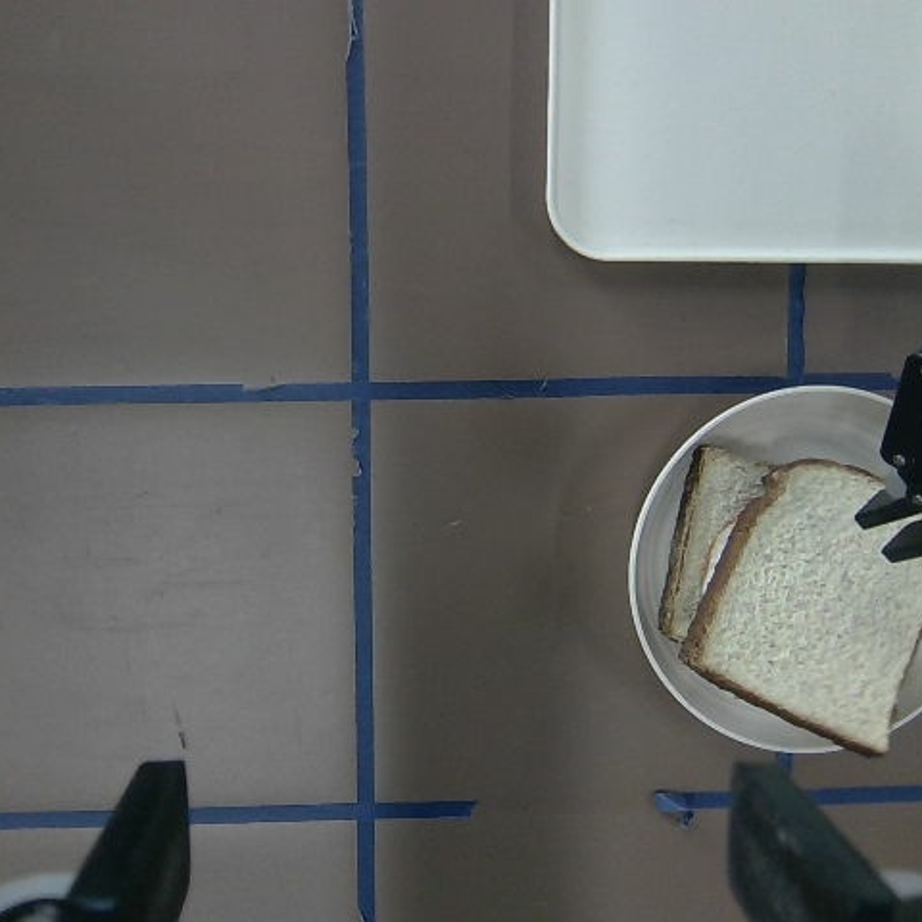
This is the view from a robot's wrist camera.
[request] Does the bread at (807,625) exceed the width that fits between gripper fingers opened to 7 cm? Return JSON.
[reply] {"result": true}
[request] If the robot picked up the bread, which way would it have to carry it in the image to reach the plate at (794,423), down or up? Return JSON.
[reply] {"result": "up"}
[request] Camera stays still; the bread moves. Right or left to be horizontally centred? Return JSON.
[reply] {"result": "left"}
